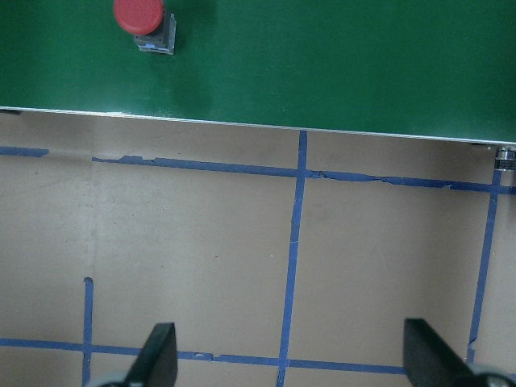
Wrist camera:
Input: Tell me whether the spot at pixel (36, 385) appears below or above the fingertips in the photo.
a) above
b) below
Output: b) below
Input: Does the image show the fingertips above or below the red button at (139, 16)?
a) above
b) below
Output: b) below
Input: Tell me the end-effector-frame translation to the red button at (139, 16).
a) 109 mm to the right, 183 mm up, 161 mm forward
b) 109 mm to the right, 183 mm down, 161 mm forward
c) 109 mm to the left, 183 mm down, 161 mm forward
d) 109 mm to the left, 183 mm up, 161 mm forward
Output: d) 109 mm to the left, 183 mm up, 161 mm forward
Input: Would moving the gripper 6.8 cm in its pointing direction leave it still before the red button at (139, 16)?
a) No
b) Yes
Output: b) Yes
